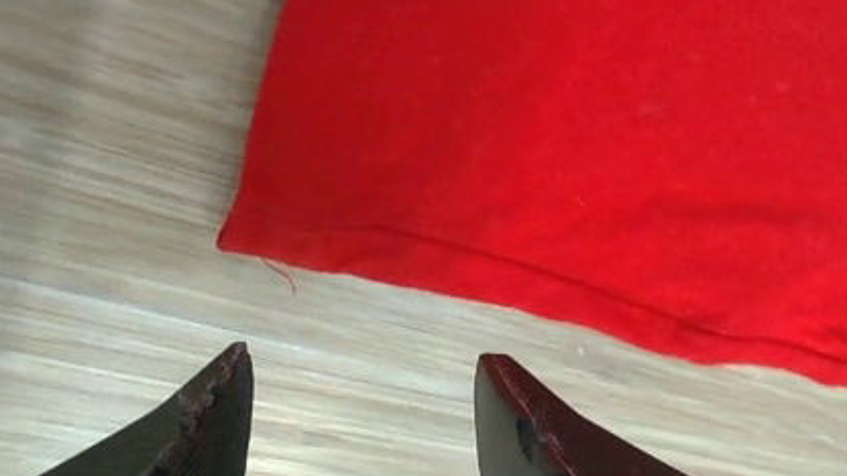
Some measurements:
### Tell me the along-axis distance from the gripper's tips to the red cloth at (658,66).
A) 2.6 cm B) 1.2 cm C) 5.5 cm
C)

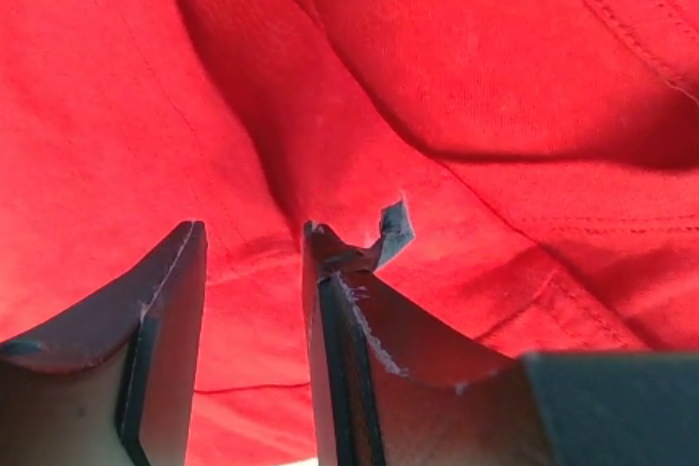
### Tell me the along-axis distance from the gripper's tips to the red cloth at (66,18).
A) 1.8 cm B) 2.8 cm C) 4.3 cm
C)

